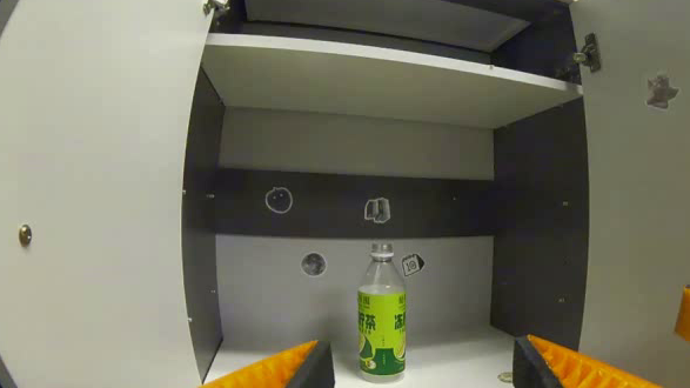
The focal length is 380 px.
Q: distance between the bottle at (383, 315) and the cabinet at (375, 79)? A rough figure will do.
Around 13 in.
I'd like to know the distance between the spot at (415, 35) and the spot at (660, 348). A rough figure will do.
Approximately 28 in.
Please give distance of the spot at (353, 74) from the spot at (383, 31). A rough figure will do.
It's about 11 in.
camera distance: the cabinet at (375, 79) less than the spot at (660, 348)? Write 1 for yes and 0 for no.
0
